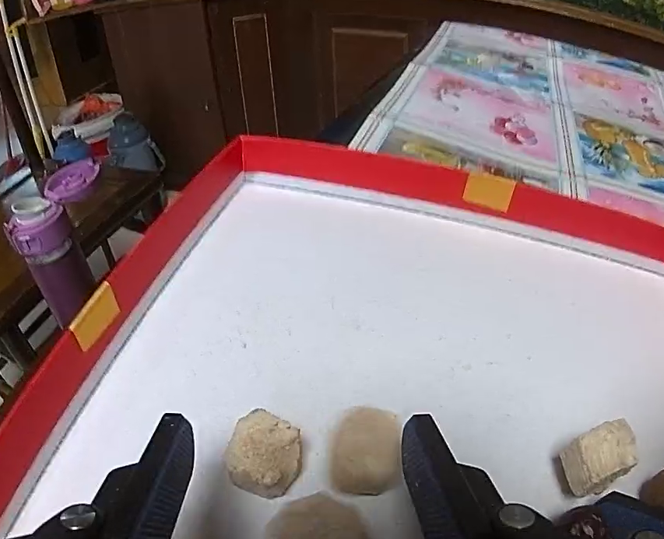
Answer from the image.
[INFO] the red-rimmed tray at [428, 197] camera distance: 24.2 centimeters
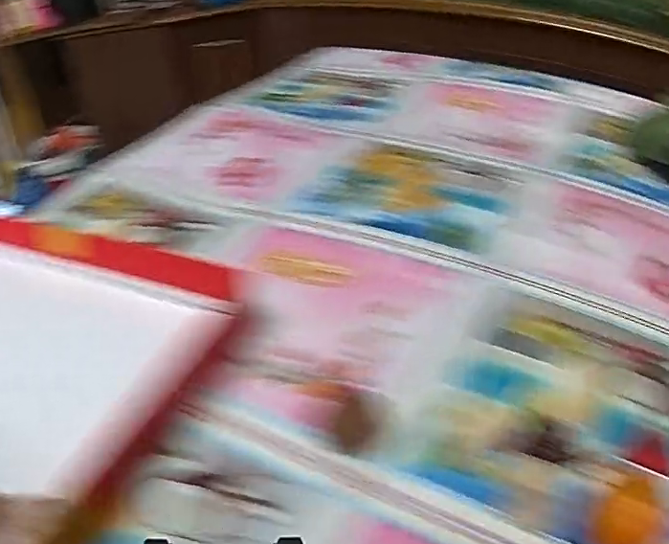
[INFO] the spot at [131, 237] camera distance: 35.5 centimeters
